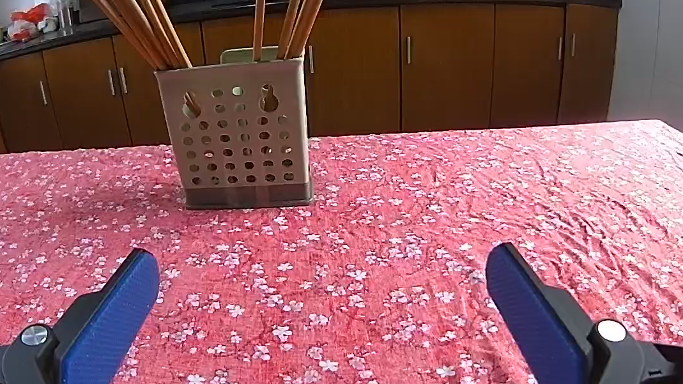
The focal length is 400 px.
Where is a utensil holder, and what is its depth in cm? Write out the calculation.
Pixel: (240, 152)
Edges: (170, 139), (307, 128)
Size in the image = sqrt((307 - 170)**2 + (139 - 128)**2) = 137 px
True size ~ 12.6 cm
Depth = focal length * true size / size in the image = 400 * 12.6 / 137 = 36.8 cm
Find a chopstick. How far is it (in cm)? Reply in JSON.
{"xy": [286, 37], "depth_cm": 30.5}
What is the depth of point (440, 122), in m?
1.60
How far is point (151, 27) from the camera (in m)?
0.30
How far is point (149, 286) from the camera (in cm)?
10.4
